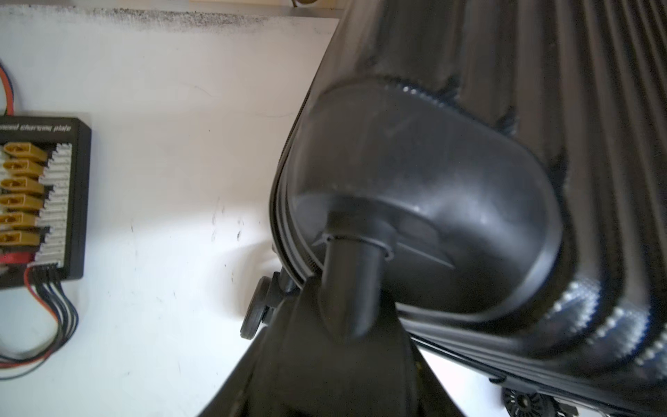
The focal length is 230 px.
Tell me how far it is between the spot at (111, 83) and the spot at (111, 401). Give it in centimeters. Tell me briefly.
Just about 28.3 cm.
camera to the spot at (163, 150) longer than camera to the spot at (110, 346)? Reply YES or NO.
YES.
How far apart are the spot at (207, 330) and the spot at (110, 346) in real space, point to point (centimeters)? Answer in a sentence.
It's about 7.5 cm.
Are the camera and the spot at (239, 193) more than 36 cm apart? Reply YES or NO.
NO.
Judging from the image, how far is the spot at (163, 150) from the spot at (239, 193) (centimeters)? Answer in a sentence.
I get 8.8 cm.
Tell me the distance from the viewpoint to the spot at (111, 401). Give it in centimeters. Tell me briefly.
Roughly 19.1 cm from the viewpoint.
